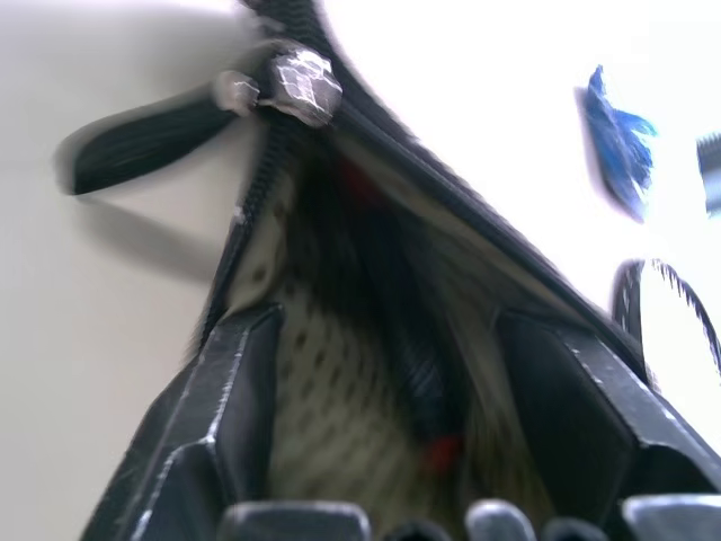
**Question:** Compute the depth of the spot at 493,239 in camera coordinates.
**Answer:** Looks like 78 mm.

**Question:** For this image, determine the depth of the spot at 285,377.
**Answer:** Around 96 mm.

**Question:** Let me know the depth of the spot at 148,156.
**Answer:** About 92 mm from the camera.

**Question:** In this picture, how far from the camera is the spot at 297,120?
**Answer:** Looks like 79 mm.

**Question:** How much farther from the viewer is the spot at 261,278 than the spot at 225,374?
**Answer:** Something like 21 mm.

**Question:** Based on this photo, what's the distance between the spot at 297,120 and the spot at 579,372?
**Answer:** About 62 mm, straight-line.

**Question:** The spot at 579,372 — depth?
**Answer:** It's roughly 65 mm from the lens.

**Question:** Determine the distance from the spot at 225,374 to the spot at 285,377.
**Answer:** They're about 34 mm apart.

